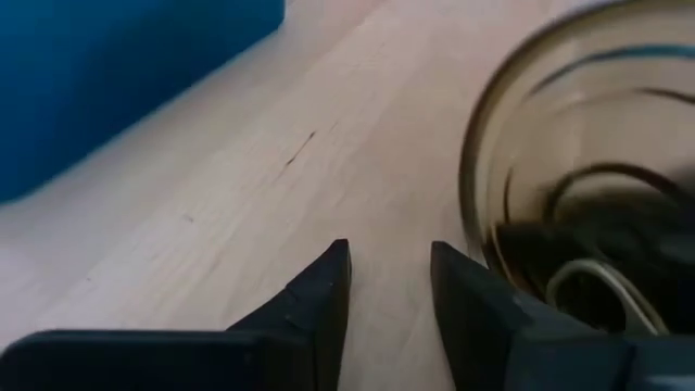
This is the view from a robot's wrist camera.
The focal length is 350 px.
A string stretched from point <245, 89> to point <436, 113> would measure 8.5 cm.
Going straight from point <395, 188> to point <200, 128> covers 8.6 cm.
The distance from the camera to point <438, 318> comes out to 9.7 cm.
